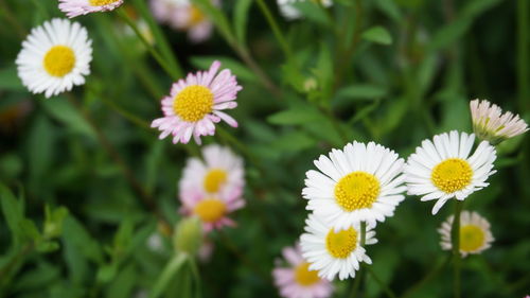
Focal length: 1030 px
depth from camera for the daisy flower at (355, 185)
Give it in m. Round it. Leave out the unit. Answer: 0.19
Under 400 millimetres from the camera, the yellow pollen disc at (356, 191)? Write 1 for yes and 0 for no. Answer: 1
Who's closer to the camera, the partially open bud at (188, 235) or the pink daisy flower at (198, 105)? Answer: pink daisy flower
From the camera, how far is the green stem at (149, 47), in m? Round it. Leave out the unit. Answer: 0.21
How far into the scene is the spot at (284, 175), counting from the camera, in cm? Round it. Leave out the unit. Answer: 28
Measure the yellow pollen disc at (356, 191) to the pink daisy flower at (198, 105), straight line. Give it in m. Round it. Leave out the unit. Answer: 0.04
